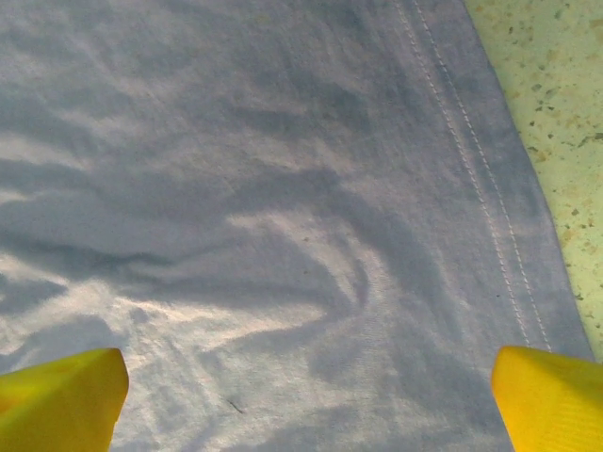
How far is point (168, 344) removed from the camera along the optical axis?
0.205 m

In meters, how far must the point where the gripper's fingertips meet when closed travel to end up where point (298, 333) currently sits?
0.088

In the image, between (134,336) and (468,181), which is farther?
(134,336)

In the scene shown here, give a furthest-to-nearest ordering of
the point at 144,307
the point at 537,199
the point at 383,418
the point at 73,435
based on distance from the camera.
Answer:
the point at 144,307 → the point at 383,418 → the point at 537,199 → the point at 73,435

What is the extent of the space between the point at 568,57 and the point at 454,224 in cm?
7.0

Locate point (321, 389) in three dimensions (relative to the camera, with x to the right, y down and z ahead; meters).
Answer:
(0.009, 0.078, 0.180)

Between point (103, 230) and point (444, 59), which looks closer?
point (444, 59)

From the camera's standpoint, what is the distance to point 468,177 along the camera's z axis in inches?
5.72

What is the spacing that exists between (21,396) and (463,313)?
5.82 inches

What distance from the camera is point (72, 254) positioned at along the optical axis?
0.710ft

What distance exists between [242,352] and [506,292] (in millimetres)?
127

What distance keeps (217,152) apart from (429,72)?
0.326 ft

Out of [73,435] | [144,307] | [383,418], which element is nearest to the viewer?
[73,435]

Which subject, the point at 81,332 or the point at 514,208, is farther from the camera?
the point at 81,332

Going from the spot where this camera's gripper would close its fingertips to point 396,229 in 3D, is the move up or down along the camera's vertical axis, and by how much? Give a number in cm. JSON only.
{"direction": "up", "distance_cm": 3.5}

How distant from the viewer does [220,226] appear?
0.183 m

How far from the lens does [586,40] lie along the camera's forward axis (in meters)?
0.127

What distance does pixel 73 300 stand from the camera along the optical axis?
8.74 inches

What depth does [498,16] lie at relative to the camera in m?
0.133

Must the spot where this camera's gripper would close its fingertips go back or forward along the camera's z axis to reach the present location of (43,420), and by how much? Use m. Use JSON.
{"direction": "back", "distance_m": 0.026}

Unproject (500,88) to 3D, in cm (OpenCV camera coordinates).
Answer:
(7.4, -5.3, 13.7)

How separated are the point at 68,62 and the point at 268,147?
0.123 m

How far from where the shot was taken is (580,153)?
0.133 metres

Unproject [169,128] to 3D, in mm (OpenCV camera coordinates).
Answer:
(-66, -50, 182)

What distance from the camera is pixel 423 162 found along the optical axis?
0.150 m

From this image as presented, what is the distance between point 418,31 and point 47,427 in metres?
0.164

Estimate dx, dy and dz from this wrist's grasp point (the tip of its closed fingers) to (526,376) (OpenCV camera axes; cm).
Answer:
(4.8, -0.2, -1.3)
